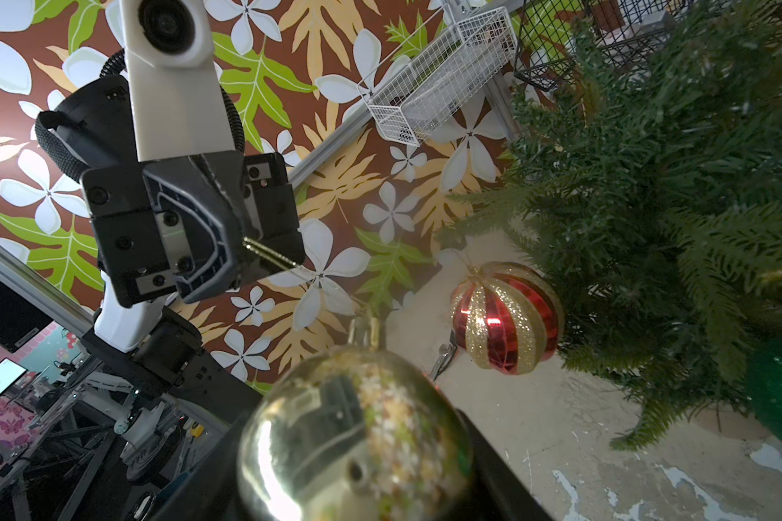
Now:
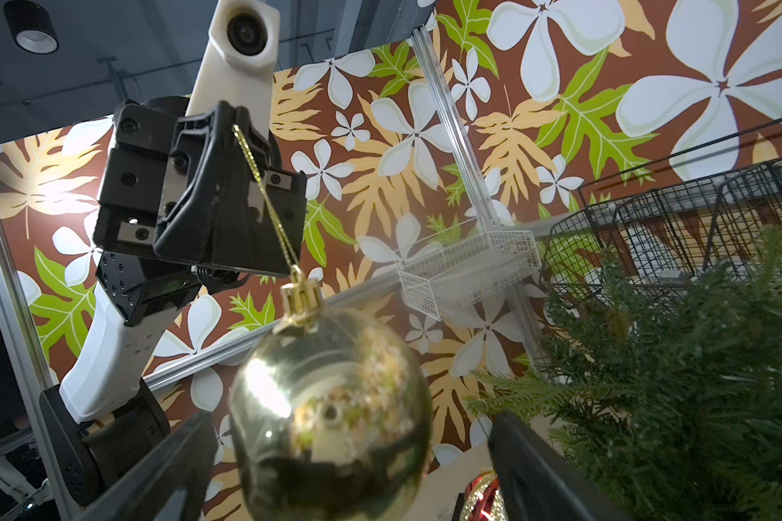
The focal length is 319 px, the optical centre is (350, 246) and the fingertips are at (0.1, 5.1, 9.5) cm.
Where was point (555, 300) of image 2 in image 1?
[525, 94]
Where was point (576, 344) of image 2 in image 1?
[545, 137]
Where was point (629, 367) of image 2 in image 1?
[595, 147]
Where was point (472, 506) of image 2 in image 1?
[455, 307]
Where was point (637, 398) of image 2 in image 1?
[598, 178]
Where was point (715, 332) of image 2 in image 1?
[680, 90]
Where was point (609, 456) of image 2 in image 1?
[567, 240]
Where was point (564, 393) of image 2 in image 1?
[534, 190]
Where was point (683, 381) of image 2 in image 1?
[644, 147]
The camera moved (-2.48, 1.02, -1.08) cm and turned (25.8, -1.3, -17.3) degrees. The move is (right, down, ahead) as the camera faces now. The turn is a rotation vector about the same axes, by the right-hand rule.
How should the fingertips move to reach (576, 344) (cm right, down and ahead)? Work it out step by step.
In image 1: (545, 137)
Lens distortion: small
Without the rotation = (545, 137) rotated by (-25.8, 1.3, 17.3) degrees = (555, 346)
Parallax in x = 555 - 576 = -21 px
Pixels from centre = 555 - 350 = 205 px
Depth = (focal length × move right - pixels from centre × move ahead) / parallax = (319 × (-2.48) - 205 × (-1.08)) / (-21) = (-791.12 - (-221.4)) / (-21) = -569.72 / (-21) = 27.1 cm
Right of the camera ≈ 19.3 cm
Down from the camera ≈ 7.8 cm
From the fingertips = (right, down, depth) - fingertips = (19.3, 7.8, 27.1) - (0.1, 5.1, 9.5) = (19.2, 2.7, 17.6) cm
Is that point where the fingertips would close? no
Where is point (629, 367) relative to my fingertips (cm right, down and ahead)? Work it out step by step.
In image 1: (595, 147)
Lens distortion: small
Without the rotation = (595, 147) rotated by (-25.8, 1.3, 17.3) degrees = (608, 373)
Parallax in x = 608 - 629 = -21 px
Pixels from centre = 608 - 350 = 258 px
Depth = (focal length × move right - pixels from centre × move ahead) / parallax = (319 × (-2.48) - 258 × (-1.08)) / (-21) = (-791.12 - (-278.64)) / (-21) = -512.48 / (-21) = 24.4 cm
Right of the camera ≈ 21.4 cm
Down from the camera ≈ 8.7 cm
From the fingertips = (right, down, depth) - fingertips = (21.4, 8.7, 24.4) - (0.1, 5.1, 9.5) = (21.3, 3.6, 14.9) cm
Is that point where the fingertips would close? no
